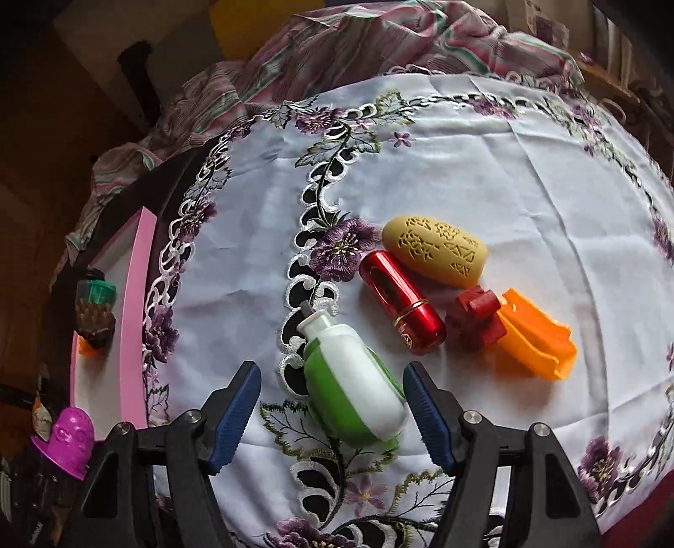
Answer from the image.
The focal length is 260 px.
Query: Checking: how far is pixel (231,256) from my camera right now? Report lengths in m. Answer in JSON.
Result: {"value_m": 0.227}
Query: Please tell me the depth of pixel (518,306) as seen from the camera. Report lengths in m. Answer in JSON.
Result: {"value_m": 0.118}
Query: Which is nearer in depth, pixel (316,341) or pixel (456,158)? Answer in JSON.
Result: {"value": "pixel (316,341)"}
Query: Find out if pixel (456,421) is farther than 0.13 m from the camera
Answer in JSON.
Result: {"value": false}
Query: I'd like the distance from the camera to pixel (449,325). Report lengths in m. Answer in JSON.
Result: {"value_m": 0.152}
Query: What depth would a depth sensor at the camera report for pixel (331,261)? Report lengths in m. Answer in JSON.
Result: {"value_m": 0.195}
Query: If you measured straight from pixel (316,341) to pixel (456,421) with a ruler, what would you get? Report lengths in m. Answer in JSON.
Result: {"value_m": 0.081}
